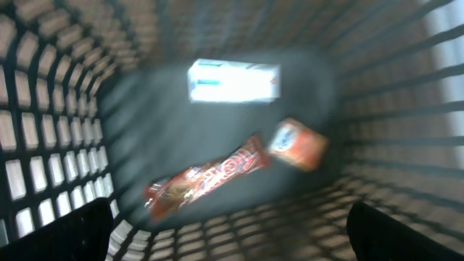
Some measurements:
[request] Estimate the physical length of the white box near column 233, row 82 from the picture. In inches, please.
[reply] ~5.6 in
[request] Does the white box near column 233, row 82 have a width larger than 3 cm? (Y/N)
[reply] Y
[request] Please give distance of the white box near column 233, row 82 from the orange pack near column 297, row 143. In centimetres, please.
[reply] ~13.4 cm
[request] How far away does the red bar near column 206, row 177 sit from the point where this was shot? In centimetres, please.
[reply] ~33.2 cm
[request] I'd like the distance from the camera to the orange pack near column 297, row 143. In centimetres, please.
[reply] ~35.8 cm
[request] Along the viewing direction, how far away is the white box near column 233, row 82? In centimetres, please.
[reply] ~35.2 cm
